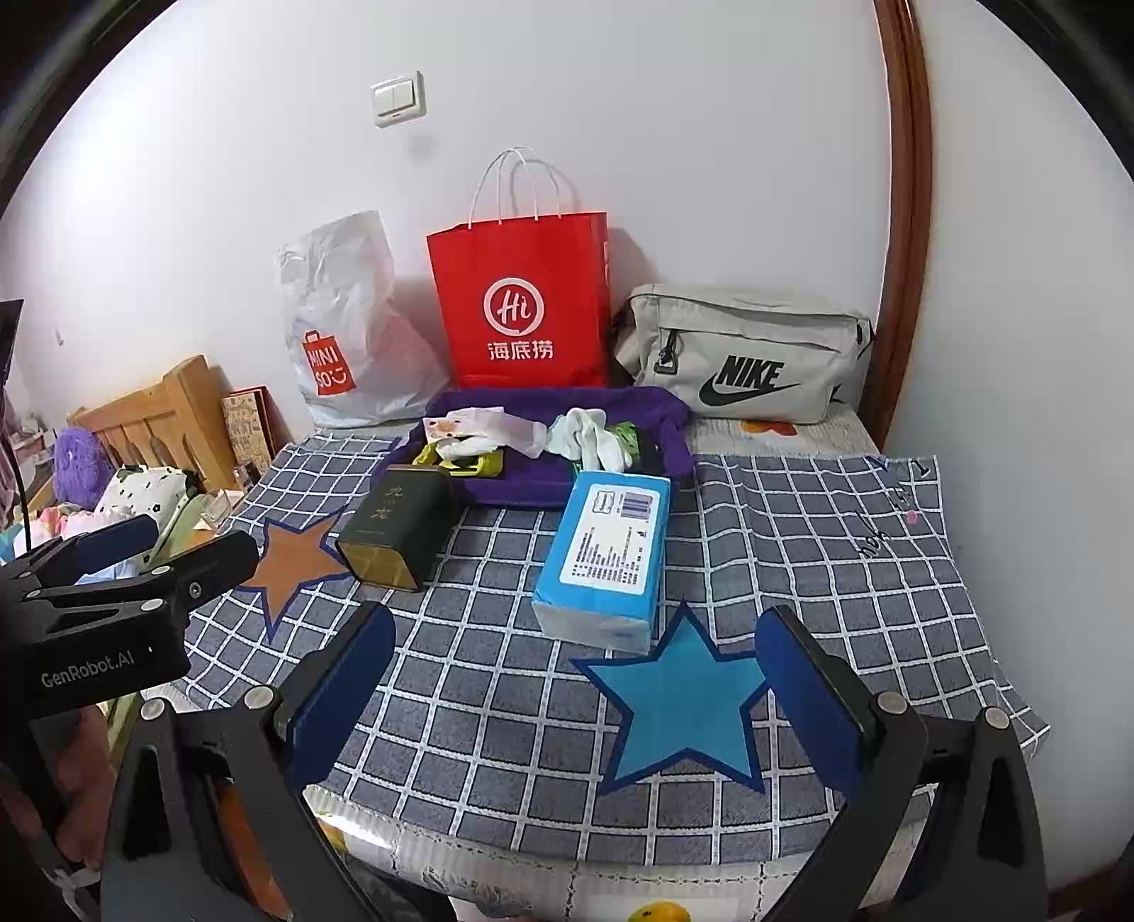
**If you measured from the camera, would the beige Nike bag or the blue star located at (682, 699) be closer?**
the blue star

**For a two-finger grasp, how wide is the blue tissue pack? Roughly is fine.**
roughly 9 centimeters

